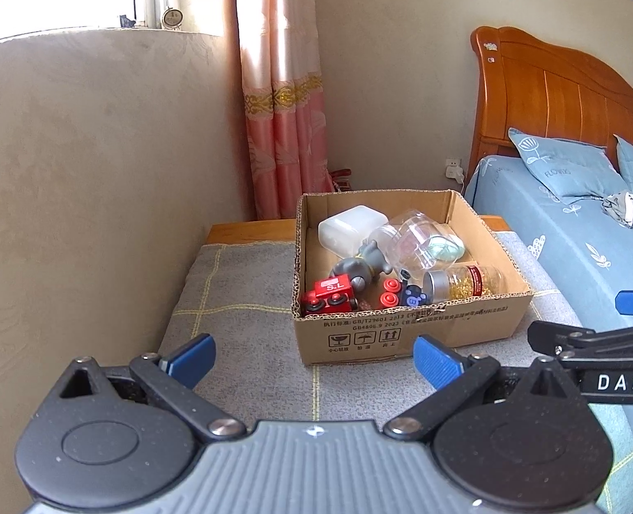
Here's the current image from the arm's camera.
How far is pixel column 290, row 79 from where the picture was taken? 23.9 in.
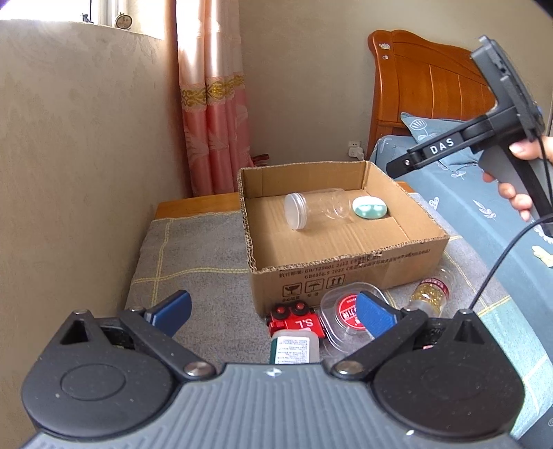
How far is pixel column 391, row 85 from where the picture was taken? 42.3 in.
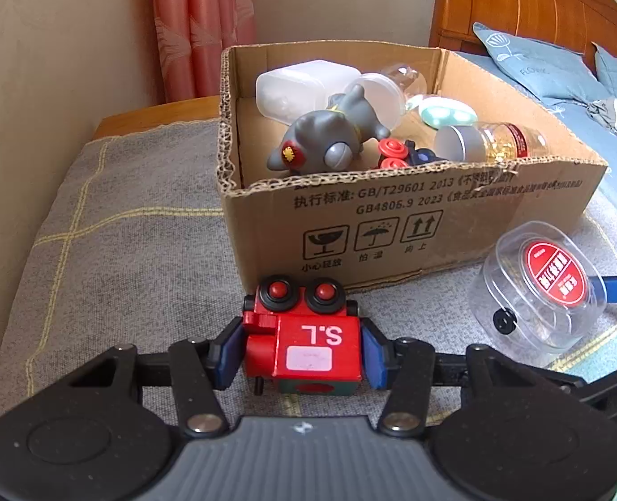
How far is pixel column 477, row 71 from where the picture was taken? 10.9 in.
